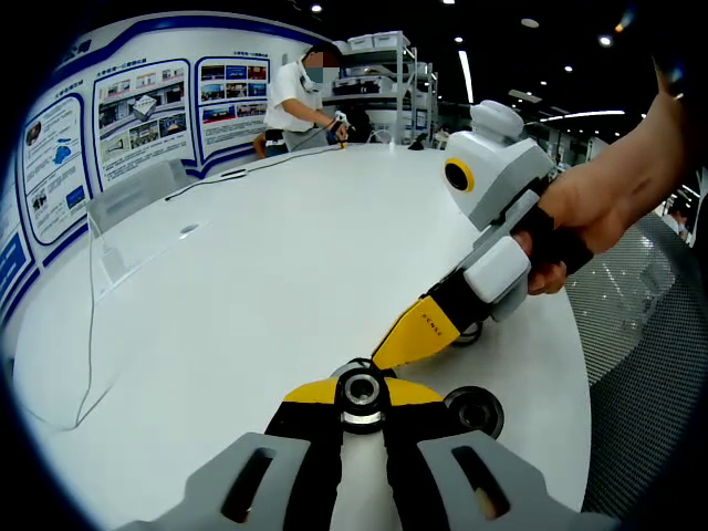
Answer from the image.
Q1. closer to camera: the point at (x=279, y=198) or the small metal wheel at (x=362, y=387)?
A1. small metal wheel at (x=362, y=387)

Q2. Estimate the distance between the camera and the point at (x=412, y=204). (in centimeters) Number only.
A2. 40.7

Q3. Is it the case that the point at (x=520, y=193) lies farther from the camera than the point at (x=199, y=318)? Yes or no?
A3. No

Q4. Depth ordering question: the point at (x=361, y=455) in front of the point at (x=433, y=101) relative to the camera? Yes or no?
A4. Yes

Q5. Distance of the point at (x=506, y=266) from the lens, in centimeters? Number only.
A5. 9.5

